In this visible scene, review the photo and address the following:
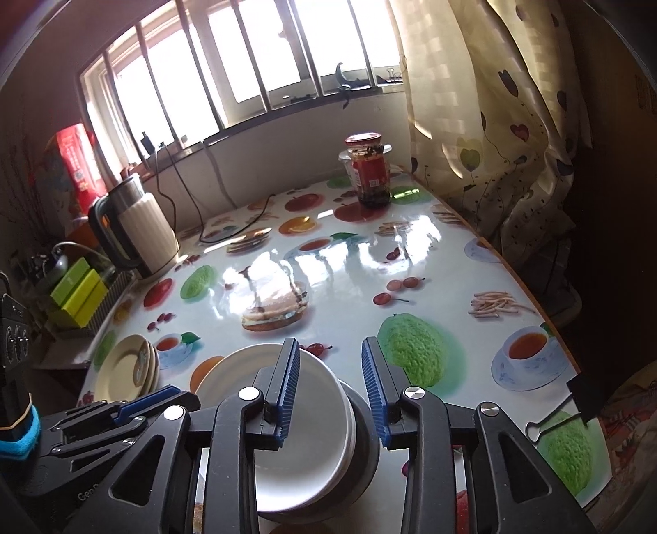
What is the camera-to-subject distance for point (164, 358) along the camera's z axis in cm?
30.2

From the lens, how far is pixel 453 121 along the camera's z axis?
405 mm

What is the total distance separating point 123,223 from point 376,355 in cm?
56.5

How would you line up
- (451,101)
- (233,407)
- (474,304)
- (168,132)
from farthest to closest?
(168,132), (451,101), (474,304), (233,407)

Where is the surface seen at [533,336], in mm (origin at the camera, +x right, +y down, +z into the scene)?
(212, 60, 192)

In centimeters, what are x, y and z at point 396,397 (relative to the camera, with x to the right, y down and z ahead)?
(2.3, 3.9, 7.4)

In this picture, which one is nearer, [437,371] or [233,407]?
[233,407]

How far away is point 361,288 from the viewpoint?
1.026ft

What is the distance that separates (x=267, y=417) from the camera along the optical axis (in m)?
0.071

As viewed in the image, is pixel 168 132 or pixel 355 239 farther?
pixel 168 132

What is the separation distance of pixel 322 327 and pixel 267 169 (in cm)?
52.2

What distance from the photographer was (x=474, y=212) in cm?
48.6

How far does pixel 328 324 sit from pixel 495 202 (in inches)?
18.14

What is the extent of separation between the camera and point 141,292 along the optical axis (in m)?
0.465

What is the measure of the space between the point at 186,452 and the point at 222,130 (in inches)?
28.17

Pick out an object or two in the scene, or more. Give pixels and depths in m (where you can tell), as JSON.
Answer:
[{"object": "binder clip", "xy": [587, 399]}, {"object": "dark bowl", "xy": [364, 431], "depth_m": 0.149}, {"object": "kettle", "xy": [139, 229], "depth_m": 0.428}, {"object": "red-lidded jar", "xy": [371, 173], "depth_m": 0.415}]

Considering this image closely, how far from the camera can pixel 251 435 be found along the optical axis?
0.062 m

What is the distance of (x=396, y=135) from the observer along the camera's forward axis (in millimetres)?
593
